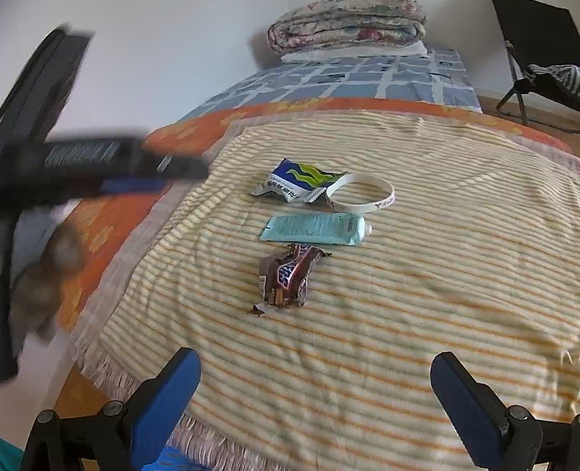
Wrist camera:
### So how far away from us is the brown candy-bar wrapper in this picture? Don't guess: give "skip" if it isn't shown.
It's roughly 21.5 cm from the lens.

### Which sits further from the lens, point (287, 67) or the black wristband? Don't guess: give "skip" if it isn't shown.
skip

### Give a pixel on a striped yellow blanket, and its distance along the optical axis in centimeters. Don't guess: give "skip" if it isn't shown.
(448, 271), 20.7 cm

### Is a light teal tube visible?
Yes

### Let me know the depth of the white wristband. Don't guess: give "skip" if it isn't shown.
About 29.6 cm from the camera.

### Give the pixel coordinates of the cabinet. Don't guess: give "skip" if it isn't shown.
skip

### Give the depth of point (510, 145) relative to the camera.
Close to 31.3 cm.

